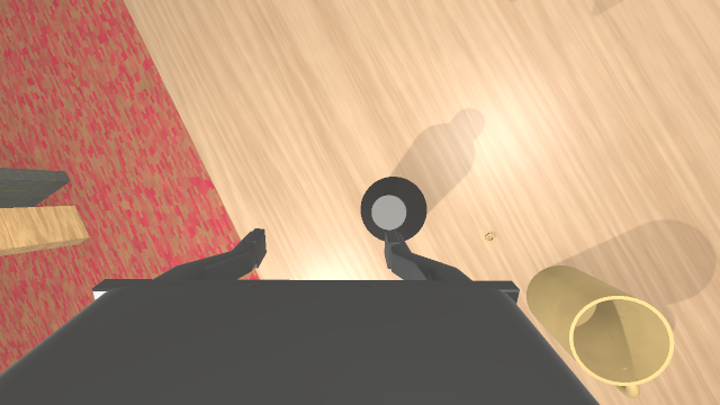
Question: How far would I have to move to get from the bottle @ (394, 207) to the surface at (664, 77) in a straight line?
A) 35.3 cm B) 21.4 cm
Answer: A

Question: How far would I have to move to get from the mug @ (604, 329) to the surface at (333, 135) in a straight line?
A) 21.9 cm B) 12.3 cm C) 39.0 cm D) 6.9 cm
Answer: C

Question: How far would I have to move to get from the surface at (694, 269) to the surface at (439, 141) in a straight line?
A) 31.8 cm B) 49.7 cm
Answer: A

Question: How far would I have to move to get from the surface at (433, 212) to the surface at (110, 97) in a straight line?
A) 570.1 cm B) 292.0 cm C) 149.5 cm D) 1113.3 cm
Answer: C

Question: How far does the camera sit from the bottle @ (394, 207)?
A) 53.3 cm B) 12.6 cm C) 25.9 cm
Answer: C

Question: How far from the camera would you say the surface at (664, 77) is?
A) 33.8 cm B) 16.0 cm C) 7.6 cm
Answer: A

